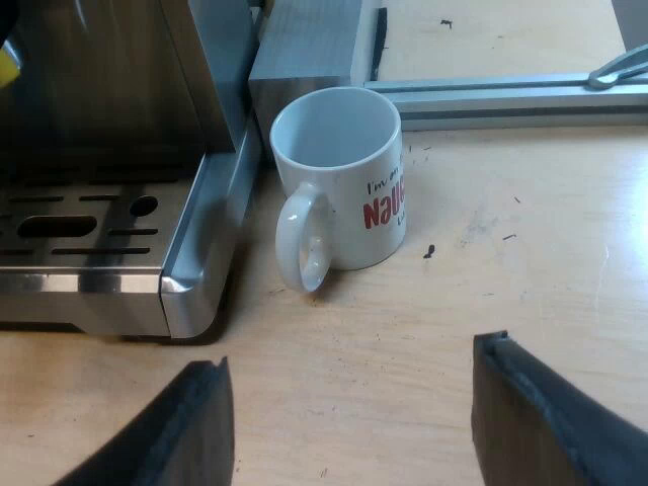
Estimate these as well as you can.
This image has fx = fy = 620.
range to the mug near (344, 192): 36.7 centimeters
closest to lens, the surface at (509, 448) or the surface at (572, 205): The surface at (509, 448)
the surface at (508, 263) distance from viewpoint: 41.1 centimeters
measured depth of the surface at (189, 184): 42.1 centimeters
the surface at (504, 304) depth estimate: 39.1 centimeters
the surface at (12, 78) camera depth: 35.1 centimeters
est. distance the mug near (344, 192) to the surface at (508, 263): 12.6 centimeters
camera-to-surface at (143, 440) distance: 8.8 centimeters
